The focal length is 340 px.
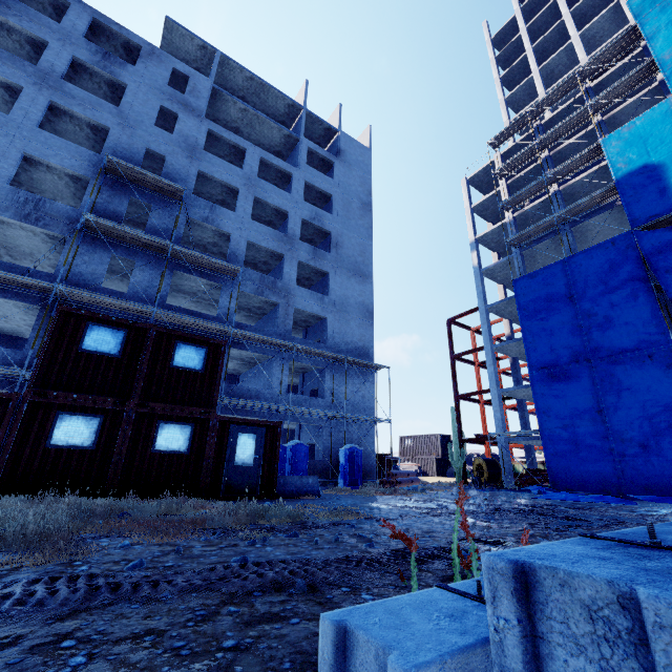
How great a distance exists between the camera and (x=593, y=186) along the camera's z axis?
27953mm

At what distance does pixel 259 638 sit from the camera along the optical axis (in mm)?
2178

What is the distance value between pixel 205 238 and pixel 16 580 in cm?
2409

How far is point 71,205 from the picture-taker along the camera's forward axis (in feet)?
70.6

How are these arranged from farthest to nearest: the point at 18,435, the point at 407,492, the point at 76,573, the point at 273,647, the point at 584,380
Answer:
the point at 584,380 > the point at 407,492 > the point at 18,435 > the point at 76,573 > the point at 273,647

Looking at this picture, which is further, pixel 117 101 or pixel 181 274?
pixel 117 101

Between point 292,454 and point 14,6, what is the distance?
29.7 m

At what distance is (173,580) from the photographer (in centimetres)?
307

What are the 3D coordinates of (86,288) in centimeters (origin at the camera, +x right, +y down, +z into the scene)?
(-1259, -241, 1697)

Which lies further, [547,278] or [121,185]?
[547,278]

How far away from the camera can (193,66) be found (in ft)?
93.0

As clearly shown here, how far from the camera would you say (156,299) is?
17234mm

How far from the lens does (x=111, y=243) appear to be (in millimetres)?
18438

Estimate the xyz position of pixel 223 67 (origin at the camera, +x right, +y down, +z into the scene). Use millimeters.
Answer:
(-9532, -22656, 28375)

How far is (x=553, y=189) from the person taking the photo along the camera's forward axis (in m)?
28.4

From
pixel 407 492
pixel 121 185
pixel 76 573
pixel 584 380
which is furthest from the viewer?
pixel 584 380

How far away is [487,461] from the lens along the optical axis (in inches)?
927

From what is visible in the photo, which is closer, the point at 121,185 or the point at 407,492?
the point at 407,492

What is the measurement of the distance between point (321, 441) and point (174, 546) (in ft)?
60.2

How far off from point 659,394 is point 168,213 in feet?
100

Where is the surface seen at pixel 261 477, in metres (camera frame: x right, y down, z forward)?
(-2.55, 4.86, 11.57)

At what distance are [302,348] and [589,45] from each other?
148ft

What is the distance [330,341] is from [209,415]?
14574mm
